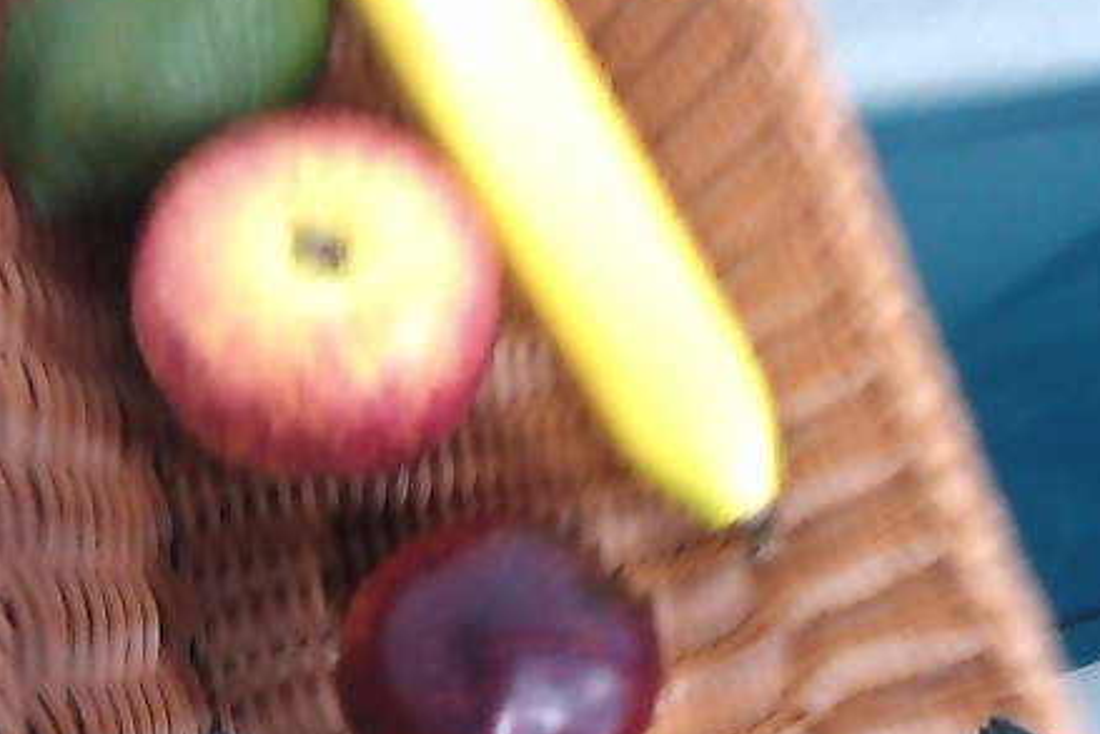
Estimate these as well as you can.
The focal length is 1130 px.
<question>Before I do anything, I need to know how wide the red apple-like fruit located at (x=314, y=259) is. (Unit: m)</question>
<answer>0.064 m, roughly.</answer>
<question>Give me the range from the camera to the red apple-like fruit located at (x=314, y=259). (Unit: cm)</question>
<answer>19.9 cm or so.</answer>
